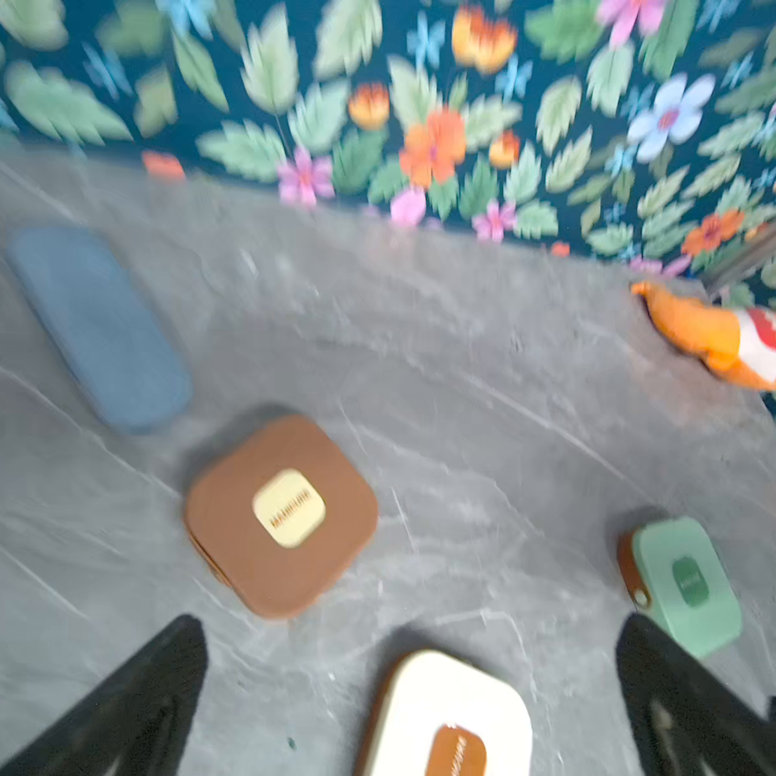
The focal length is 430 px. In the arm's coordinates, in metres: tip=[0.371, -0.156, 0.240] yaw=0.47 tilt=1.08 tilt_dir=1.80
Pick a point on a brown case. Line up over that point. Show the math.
Brown case: pixel (282, 515)
Going straight down, the gripper lands at: (272, 664)
Offset right in the image ≈ -0.011 m, after correcting for the viewing angle (in raw pixels, the point is right of the landing spot)
Offset up in the image ≈ 0.080 m
Image right, in the arm's axes = (cos(yaw), sin(yaw)) = (cos(0.47), sin(0.47)) = (0.892, 0.453)
Image up, in the arm's axes = (-sin(yaw), cos(yaw)) = (-0.453, 0.892)
Move = offset right × image right + offset up × image up = -0.011 × (0.892, 0.453) + 0.080 × (-0.453, 0.892) = (-0.046, 0.066) m
New position = tip + move = (0.371, -0.156) + (-0.046, 0.066) = (0.325, -0.090) m
Distance to move = √((-0.046)² + 0.066²) = 0.080 m
Lined up to begin with (within 0.02 m)? 0.080 ≥ 0.02, so no
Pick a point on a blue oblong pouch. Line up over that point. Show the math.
Blue oblong pouch: pixel (98, 328)
Going straight down, the gripper lands at: (272, 664)
Offset right in the image ≈ -0.148 m
Offset up in the image ≈ 0.179 m
Image right, in the arm's axes = (cos(yaw), sin(yaw)) = (cos(0.47), sin(0.47)) = (0.892, 0.453)
Image up, in the arm's axes = (-sin(yaw), cos(yaw)) = (-0.453, 0.892)
Move = offset right × image right + offset up × image up = -0.148 × (0.892, 0.453) + 0.179 × (-0.453, 0.892) = (-0.213, 0.093) m
New position = tip + move = (0.371, -0.156) + (-0.213, 0.093) = (0.158, -0.063) m
Distance to move = √((-0.213)² + 0.093²) = 0.232 m
Lined up to begin with (within 0.02 m)? 0.232 ≥ 0.02, so no
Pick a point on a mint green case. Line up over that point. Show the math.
Mint green case: pixel (687, 584)
Going straight down, the gripper lands at: (272, 664)
Offset right in the image ≈ 0.367 m
Offset up in the image ≈ 0.062 m
Image right, in the arm's axes = (cos(yaw), sin(yaw)) = (cos(0.47), sin(0.47)) = (0.892, 0.453)
Image up, in the arm's axes = (-sin(yaw), cos(yaw)) = (-0.453, 0.892)
Move = offset right × image right + offset up × image up = 0.367 × (0.892, 0.453) + 0.062 × (-0.453, 0.892) = (0.299, 0.222) m
New position = tip + move = (0.371, -0.156) + (0.299, 0.222) = (0.670, 0.066) m
Distance to move = √(0.299² + 0.222²) = 0.372 m
Lined up to begin with (within 0.02 m)? 0.372 ≥ 0.02, so no
